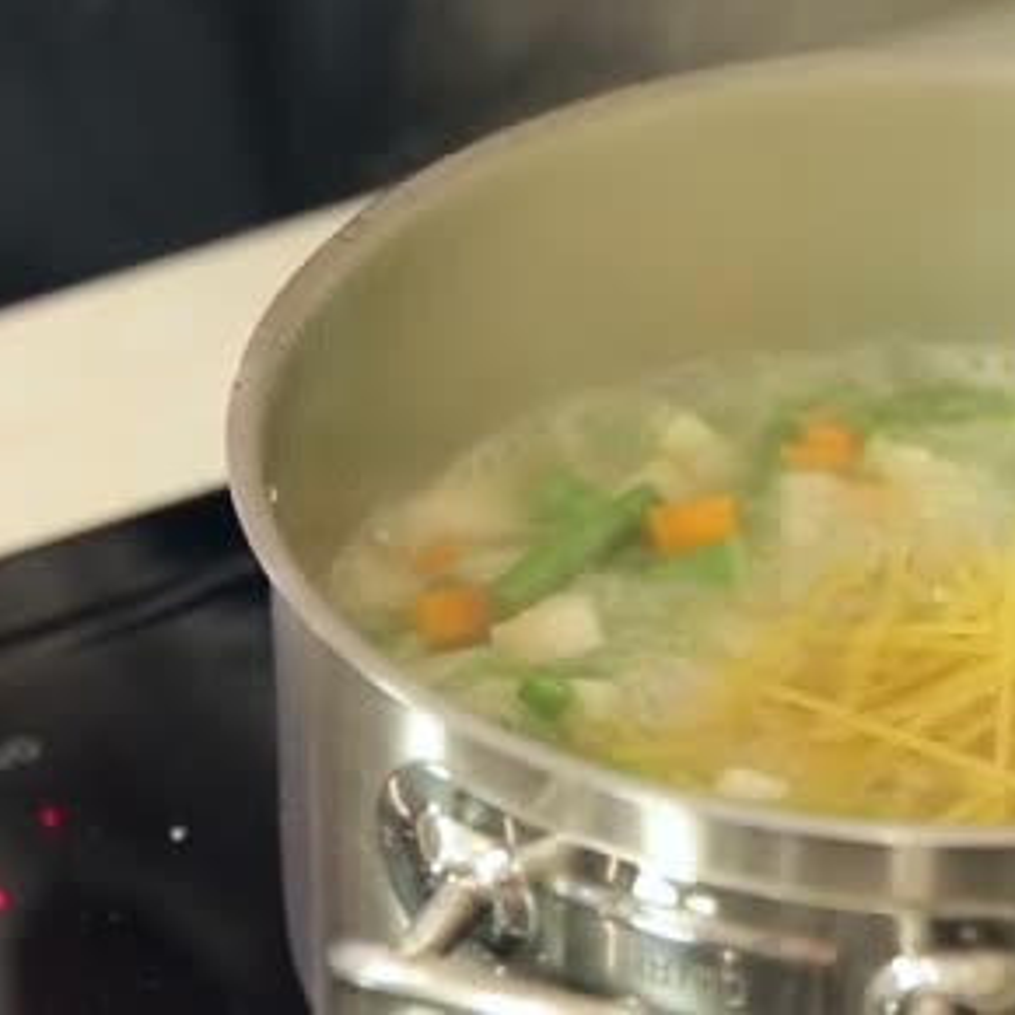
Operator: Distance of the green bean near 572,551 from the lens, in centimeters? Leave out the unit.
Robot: 88.1
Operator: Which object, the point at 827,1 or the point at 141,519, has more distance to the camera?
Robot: point at 827,1
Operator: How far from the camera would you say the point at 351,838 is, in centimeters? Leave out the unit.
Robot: 73.2
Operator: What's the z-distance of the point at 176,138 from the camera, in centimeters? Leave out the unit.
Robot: 111.6
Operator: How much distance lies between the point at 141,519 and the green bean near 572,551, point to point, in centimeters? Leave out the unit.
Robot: 8.1
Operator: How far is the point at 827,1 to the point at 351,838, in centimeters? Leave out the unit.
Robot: 37.3
